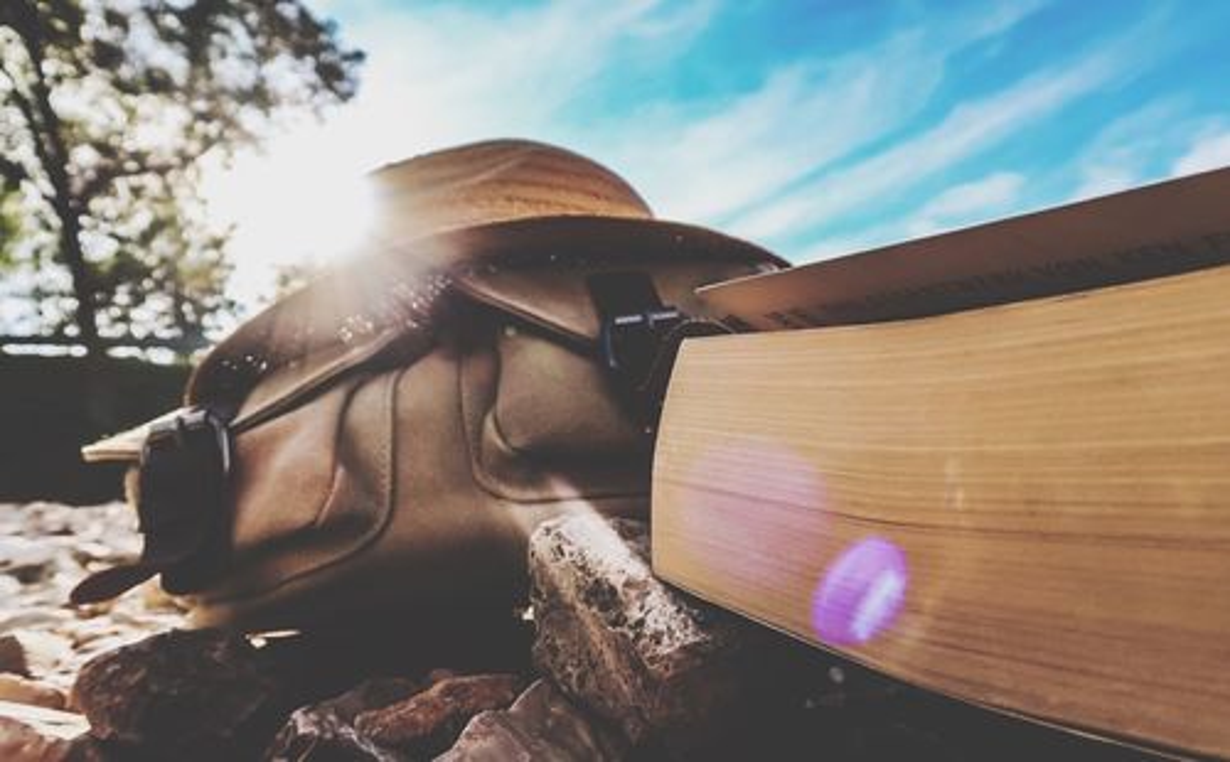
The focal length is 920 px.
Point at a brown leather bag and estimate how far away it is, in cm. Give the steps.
Location: (424, 396)
Edge pixels: (79, 598), (680, 224)
Apparent size = sqrt((680 - 79)^2 + (598 - 224)^2) = 708 px
True size: about 33.1 cm
Distance from the camera = focal length * true size / apparent size = 920 * 33.1 / 708 = 43.0 cm
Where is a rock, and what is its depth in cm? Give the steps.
Location: (630, 635)
Edge pixels: (537, 529), (717, 736)
Apparent size = sqrt((717 - 537)^2 + (736 - 529)^2) = 274 px
True size: about 8.6 cm
Distance from the camera = focal length * true size / apparent size = 920 * 8.6 / 274 = 28.9 cm
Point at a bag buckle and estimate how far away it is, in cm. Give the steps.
Location: (175, 507)
Edge pixels: (114, 596), (215, 411)
Apparent size = sqrt((215 - 114)^2 + (596 - 411)^2) = 211 px
True size: about 9.7 cm
Distance from the camera = focal length * true size / apparent size = 920 * 9.7 / 211 = 42.3 cm
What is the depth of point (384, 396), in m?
0.43
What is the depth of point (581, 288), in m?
0.46
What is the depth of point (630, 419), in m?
0.42
